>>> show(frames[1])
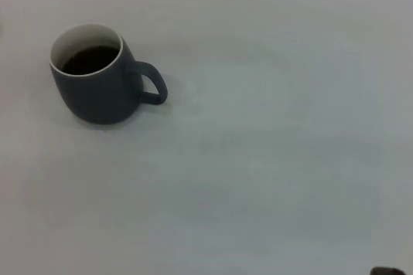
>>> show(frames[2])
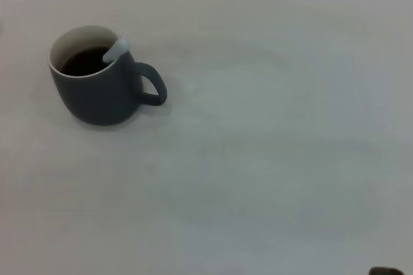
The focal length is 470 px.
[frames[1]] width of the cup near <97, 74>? I'd estimate 10 cm.
